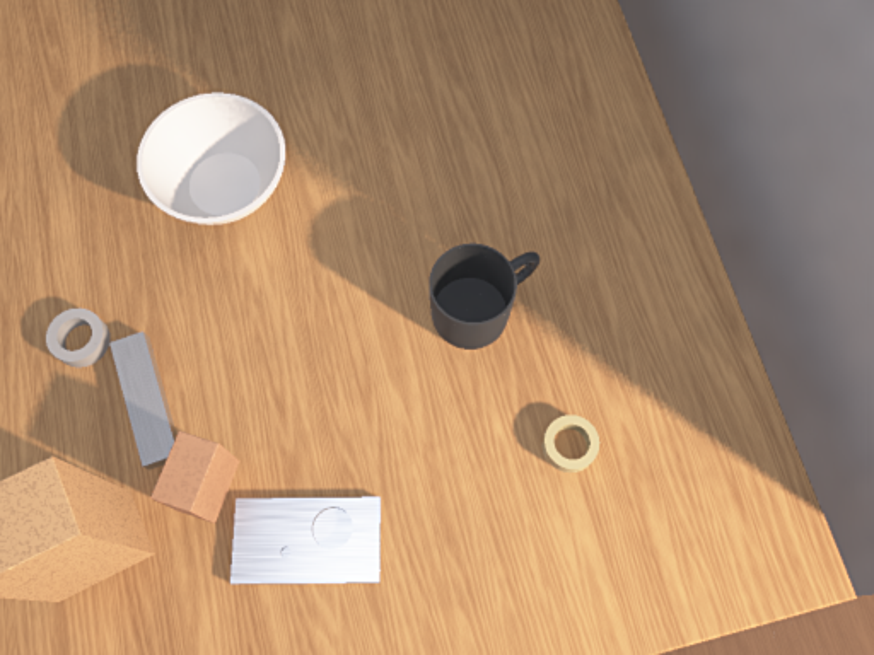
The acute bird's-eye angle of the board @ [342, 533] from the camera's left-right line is 1 degree.
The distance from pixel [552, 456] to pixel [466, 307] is 16.2cm.
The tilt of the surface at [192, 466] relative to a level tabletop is 0 degrees.
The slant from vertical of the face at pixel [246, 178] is 90 degrees.
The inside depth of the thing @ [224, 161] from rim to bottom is 5.4cm.
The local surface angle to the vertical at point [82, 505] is 0 degrees.
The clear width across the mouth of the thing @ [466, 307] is 7.3cm.
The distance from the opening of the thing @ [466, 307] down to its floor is 7.1cm.
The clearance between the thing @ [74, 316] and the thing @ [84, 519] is 12.8cm.
